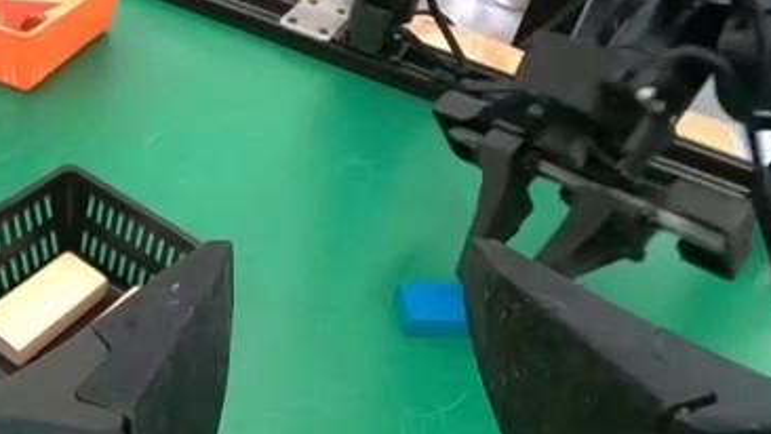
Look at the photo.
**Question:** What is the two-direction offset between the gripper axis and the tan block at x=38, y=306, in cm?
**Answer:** left by 13.3 cm; down by 12.6 cm

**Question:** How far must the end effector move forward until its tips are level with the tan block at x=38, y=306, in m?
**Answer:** about 0.195 m

